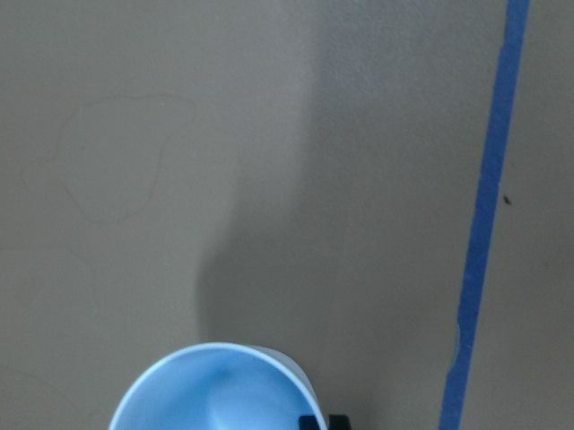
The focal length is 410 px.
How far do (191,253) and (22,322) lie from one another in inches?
4.26

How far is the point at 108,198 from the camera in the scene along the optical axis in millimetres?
227

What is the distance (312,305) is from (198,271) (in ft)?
0.207

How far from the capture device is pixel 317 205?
21.3 cm

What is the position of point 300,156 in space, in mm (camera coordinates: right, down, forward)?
(7, -30, 213)

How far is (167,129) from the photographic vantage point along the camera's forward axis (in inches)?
8.72

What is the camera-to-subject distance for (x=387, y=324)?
210 mm

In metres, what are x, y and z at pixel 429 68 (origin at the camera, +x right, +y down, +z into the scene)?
(0.070, -0.072, 0.205)

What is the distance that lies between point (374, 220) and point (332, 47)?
3.58 inches

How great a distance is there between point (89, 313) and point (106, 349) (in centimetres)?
2.2

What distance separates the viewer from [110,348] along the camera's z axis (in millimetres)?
229

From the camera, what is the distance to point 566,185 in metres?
0.198

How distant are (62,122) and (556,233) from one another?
26.3cm

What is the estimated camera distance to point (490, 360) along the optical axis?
0.205 m

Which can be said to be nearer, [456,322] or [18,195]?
[456,322]

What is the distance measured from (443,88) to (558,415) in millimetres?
170

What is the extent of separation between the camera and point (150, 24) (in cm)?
22.1

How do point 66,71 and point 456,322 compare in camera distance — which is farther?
point 66,71

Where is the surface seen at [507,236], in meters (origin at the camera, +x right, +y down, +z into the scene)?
(0.107, 0.011, 0.202)

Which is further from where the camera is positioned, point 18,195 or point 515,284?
point 18,195

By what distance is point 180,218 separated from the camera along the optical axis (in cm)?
22.2
